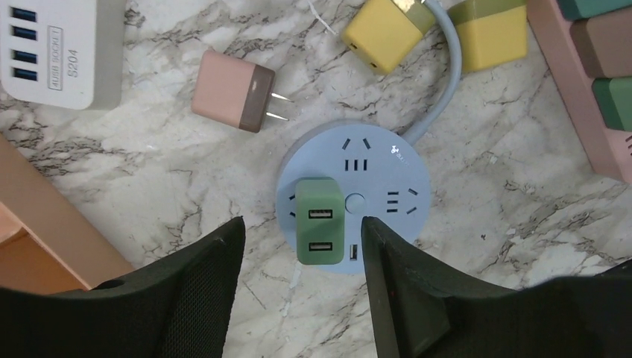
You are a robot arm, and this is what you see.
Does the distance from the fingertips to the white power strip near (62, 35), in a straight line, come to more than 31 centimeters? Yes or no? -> No
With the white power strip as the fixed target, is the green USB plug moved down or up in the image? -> Up
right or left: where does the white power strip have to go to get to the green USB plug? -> Right
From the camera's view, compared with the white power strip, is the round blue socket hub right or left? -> Right
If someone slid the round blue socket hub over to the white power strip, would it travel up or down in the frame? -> Up
